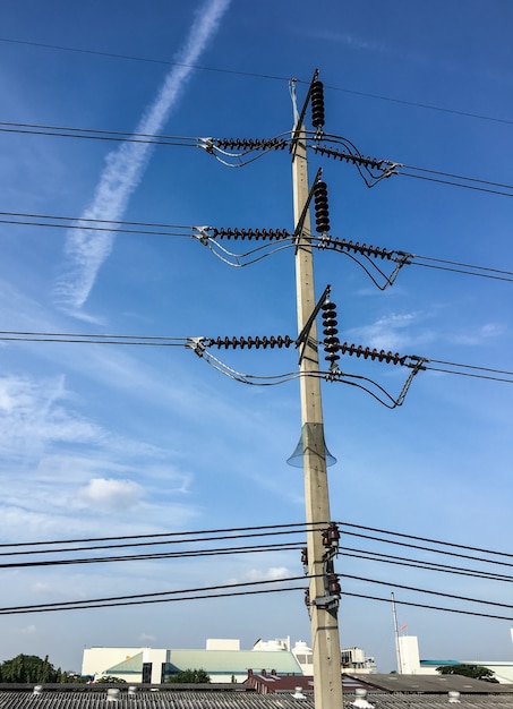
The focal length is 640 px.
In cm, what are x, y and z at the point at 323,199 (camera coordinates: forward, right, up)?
(1628, 171, 396)

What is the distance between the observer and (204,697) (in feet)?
111

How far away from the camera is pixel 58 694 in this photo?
109 feet

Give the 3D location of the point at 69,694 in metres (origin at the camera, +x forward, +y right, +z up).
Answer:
(33.84, -9.95, -18.11)

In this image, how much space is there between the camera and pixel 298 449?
575 inches

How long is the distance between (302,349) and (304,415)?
5.77 feet

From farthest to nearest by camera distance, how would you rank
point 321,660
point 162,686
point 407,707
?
point 162,686 → point 407,707 → point 321,660

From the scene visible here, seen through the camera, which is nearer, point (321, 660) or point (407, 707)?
point (321, 660)

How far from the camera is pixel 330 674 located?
41.5ft

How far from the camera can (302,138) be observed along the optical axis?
17.9 meters

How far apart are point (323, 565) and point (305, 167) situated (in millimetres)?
10570

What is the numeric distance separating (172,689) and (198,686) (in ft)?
7.85

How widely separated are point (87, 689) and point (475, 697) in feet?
83.1

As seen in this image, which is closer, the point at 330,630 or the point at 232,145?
the point at 330,630

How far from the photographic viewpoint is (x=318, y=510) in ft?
45.2

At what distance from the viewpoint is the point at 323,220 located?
1639 cm

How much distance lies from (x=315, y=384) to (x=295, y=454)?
1.73 m

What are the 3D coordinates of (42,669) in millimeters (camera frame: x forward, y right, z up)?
(70188, -23627, -34815)

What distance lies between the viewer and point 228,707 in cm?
3091

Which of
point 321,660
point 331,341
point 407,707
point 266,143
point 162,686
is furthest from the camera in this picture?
point 162,686

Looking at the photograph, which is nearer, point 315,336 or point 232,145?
point 315,336

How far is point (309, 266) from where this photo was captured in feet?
53.9

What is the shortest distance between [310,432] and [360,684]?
32.9 meters
